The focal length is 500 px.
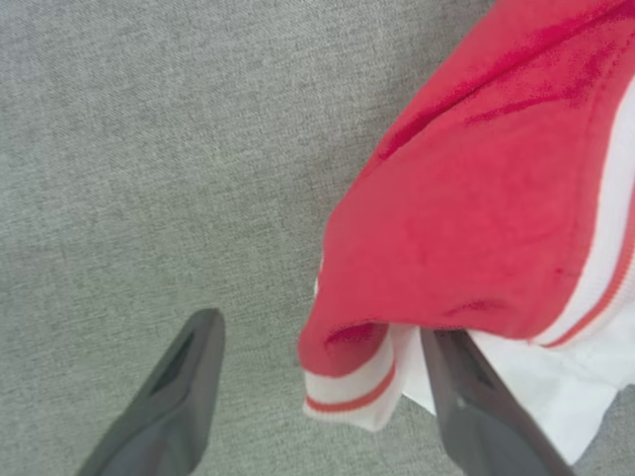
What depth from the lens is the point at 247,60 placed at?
6.85 inches

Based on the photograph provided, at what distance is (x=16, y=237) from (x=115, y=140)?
5.0 centimetres

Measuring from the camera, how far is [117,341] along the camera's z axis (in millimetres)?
173

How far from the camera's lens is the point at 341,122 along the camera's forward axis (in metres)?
0.169

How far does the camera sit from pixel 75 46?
7.13 inches

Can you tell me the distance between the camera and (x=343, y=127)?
0.169 meters

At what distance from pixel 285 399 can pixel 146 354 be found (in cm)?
5.0

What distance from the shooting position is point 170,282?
17.1 cm

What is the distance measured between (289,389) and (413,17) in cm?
13.4

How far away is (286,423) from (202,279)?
5.7 centimetres

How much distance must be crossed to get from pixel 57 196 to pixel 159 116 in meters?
0.046

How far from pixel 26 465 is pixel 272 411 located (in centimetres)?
9.2

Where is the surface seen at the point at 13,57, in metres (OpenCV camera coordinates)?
(-0.111, -0.066, 0.182)

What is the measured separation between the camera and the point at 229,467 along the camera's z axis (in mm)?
170

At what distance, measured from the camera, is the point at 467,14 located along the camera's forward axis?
0.168 metres

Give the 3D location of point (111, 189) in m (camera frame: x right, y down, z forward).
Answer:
(-0.072, -0.017, 0.175)

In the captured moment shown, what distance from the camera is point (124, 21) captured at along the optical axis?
0.591 ft

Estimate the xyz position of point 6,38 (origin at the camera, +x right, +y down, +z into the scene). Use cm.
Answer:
(-11.3, -7.3, 18.1)
